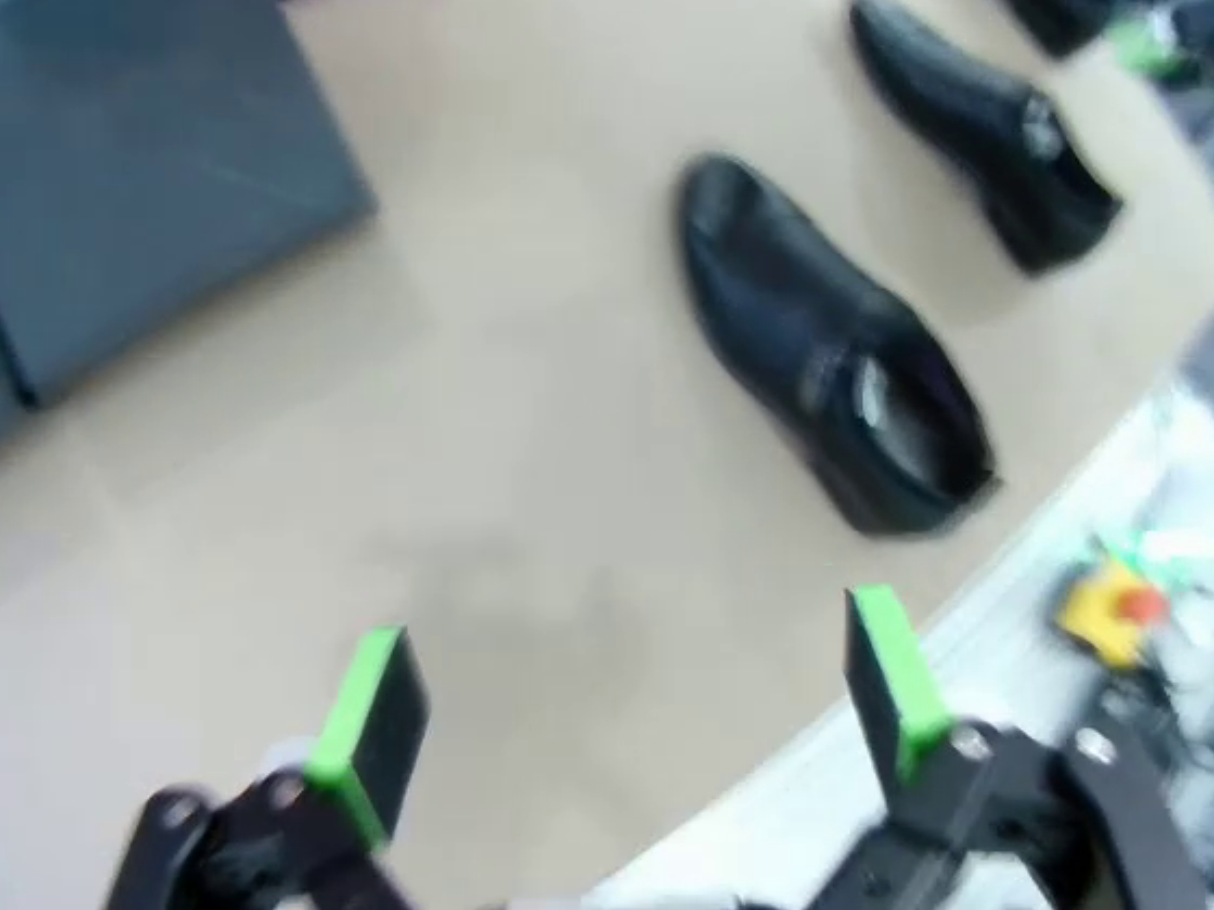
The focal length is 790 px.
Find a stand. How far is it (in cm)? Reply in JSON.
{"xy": [120, 157], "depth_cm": 34.3}
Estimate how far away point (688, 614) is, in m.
0.438
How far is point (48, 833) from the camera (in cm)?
32.5
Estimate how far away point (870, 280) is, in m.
0.424
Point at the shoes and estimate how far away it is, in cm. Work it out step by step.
Position in the image: (833, 371)
Edges: (756, 395), (887, 291)
Apparent span = √((887 − 756)² + (395 − 291)²) = 167 px
True span ≈ 9.4 cm
Depth = focal length × true span / apparent span = 790 × 9.4 / 167 = 44.5 cm
